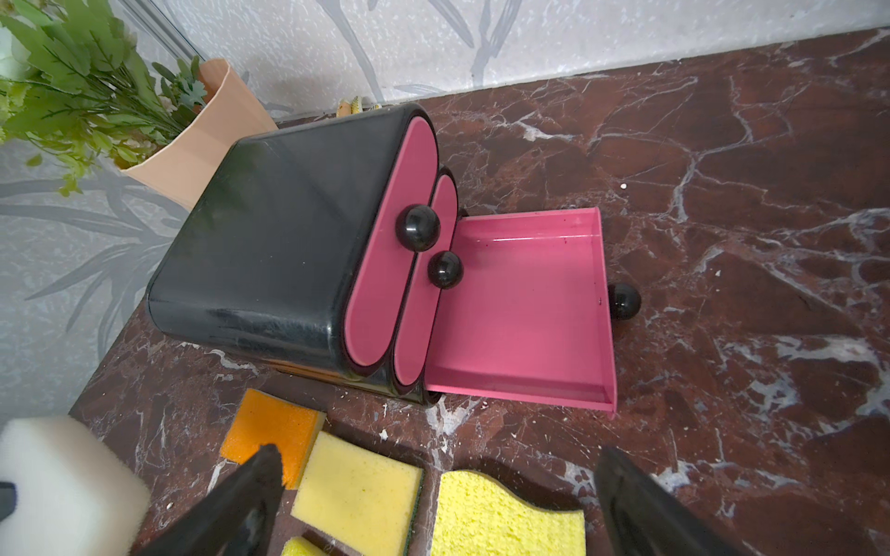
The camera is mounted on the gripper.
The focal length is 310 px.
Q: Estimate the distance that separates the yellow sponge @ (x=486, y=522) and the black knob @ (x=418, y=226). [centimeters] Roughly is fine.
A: About 21 centimeters
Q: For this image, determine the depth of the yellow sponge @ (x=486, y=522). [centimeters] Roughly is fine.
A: About 24 centimeters
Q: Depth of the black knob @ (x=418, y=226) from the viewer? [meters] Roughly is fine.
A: About 0.20 meters
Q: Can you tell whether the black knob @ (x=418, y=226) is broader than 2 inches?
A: No
